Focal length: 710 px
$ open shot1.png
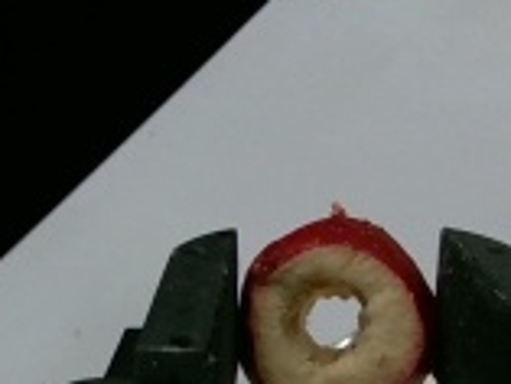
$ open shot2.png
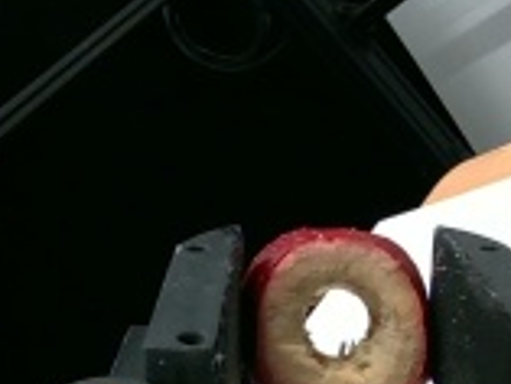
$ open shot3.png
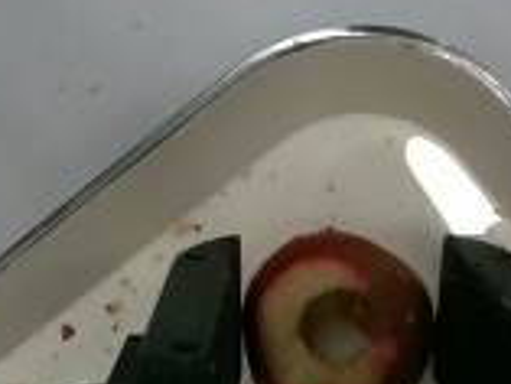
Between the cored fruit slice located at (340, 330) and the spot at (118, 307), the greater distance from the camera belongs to the spot at (118, 307).
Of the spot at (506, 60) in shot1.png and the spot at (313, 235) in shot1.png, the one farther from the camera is the spot at (506, 60) in shot1.png.
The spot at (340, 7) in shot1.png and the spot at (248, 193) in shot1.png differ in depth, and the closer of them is the spot at (248, 193) in shot1.png.
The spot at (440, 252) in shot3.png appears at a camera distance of 114 millimetres.
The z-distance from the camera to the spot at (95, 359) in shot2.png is 1274 millimetres.
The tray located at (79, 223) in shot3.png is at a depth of 114 millimetres.
